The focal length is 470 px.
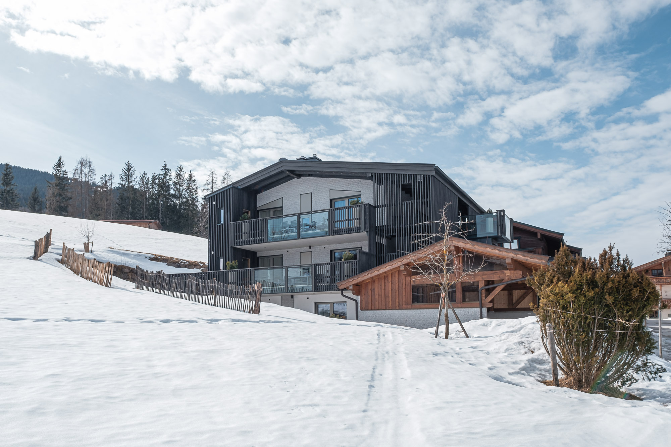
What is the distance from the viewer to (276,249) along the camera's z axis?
2581 centimetres

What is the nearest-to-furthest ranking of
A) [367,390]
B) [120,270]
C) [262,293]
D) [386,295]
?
[367,390] < [386,295] < [262,293] < [120,270]

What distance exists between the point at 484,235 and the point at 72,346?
1860 centimetres

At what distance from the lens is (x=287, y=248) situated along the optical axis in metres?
25.2

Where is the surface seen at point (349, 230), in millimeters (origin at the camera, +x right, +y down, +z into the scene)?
(628, 310, 21656)

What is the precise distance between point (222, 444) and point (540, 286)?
778cm

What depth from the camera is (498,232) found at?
22.0 m

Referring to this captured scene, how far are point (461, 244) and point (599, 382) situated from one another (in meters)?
8.83

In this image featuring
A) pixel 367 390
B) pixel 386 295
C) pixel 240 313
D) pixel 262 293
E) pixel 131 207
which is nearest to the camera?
pixel 367 390

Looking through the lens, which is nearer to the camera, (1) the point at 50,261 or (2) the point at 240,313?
(2) the point at 240,313

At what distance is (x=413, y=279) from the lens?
1848cm

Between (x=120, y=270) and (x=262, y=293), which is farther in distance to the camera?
(x=120, y=270)

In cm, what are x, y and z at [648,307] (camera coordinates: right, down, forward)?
(580, 156, 870)

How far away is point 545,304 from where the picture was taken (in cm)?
947

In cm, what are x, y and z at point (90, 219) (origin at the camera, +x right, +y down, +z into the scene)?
(-2880, -43, 5516)

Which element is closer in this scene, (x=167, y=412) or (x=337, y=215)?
(x=167, y=412)

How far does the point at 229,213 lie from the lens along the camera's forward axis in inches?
1028

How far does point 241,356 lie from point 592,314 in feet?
21.4

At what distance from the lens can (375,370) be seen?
27.6ft

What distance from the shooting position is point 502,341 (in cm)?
1191

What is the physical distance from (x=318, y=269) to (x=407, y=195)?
569cm

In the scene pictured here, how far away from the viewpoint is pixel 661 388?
8.84m

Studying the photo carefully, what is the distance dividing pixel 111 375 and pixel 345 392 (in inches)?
125
